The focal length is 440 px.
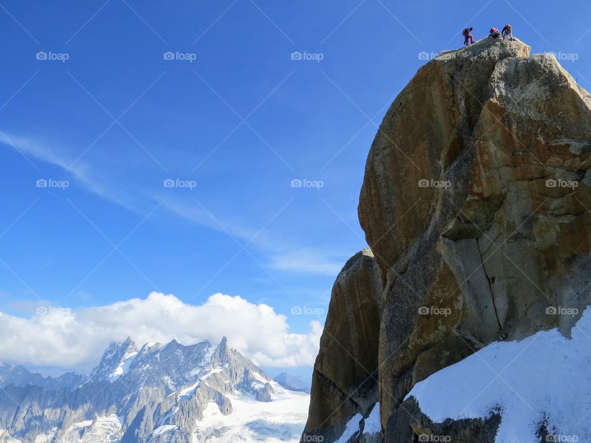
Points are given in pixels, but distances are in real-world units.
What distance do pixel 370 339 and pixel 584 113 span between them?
2550cm

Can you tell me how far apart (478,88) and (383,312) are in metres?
14.5

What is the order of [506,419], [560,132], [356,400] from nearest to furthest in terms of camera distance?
[506,419] → [560,132] → [356,400]

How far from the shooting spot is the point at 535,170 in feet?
69.4

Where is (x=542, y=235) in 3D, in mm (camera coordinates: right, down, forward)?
(11681, 648, 20848)

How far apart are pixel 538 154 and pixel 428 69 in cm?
836

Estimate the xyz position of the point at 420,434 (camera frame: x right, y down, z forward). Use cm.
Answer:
(561, 952, 1974)

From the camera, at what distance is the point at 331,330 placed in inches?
1655

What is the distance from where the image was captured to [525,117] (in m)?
21.1

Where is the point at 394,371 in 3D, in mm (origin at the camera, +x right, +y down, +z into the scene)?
(5723, 8635, 25431)

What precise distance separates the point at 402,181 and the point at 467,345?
1068 cm

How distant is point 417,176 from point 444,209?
11.5 feet

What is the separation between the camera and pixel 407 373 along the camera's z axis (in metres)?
24.2

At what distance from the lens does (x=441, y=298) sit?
75.1ft

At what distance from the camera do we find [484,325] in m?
22.1

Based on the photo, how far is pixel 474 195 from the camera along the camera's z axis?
2260 cm

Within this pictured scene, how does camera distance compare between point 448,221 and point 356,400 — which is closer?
point 448,221

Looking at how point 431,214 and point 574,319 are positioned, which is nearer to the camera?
point 574,319

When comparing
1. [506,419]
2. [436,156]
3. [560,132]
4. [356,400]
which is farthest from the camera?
[356,400]

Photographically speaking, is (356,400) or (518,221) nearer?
(518,221)

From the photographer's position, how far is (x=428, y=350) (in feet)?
76.2

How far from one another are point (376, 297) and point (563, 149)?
2225 cm

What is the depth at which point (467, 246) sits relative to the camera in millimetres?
23361
